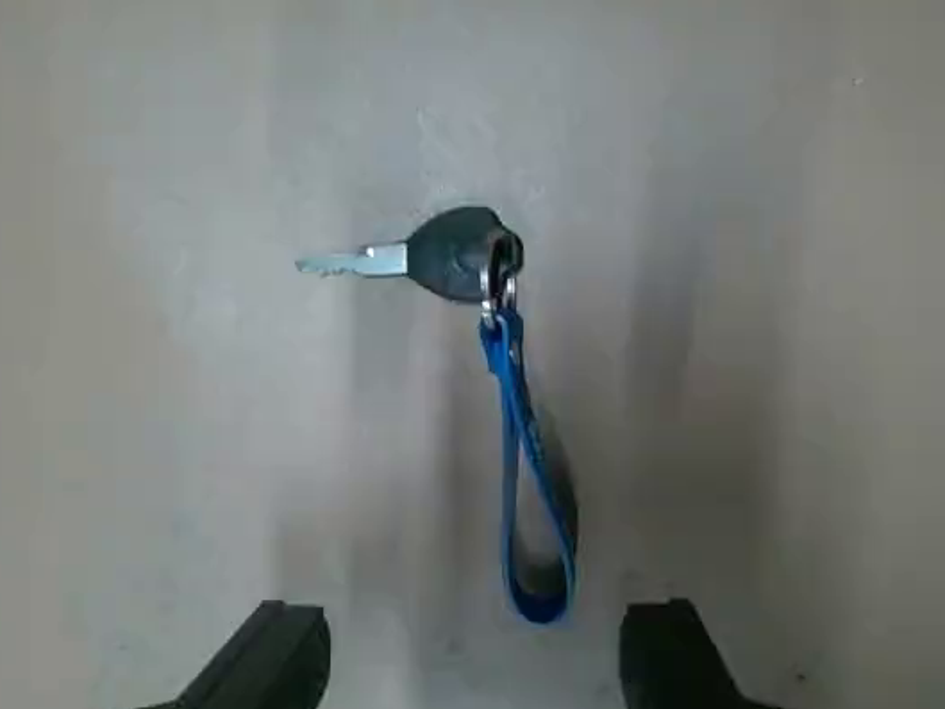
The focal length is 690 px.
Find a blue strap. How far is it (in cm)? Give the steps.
Position in the image: (542, 602)
Edge pixels: (516, 313), (544, 623)
Apparent span = √((544 − 516)² + (623 − 313)²) = 311 px
True span ≈ 9.8 cm
Depth = focal length × true span / apparent span = 690 × 9.8 / 311 = 21.7 cm
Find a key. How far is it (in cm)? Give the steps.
Position in the image: (454, 245)
Edge pixels: (331, 255), (522, 255)
Apparent span = 522 − 331 = 191 px
True span ≈ 5.8 cm
Depth = focal length × true span / apparent span = 690 × 5.8 / 191 = 21.0 cm
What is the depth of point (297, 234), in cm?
20.9
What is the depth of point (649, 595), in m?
0.225
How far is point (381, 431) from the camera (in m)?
0.217
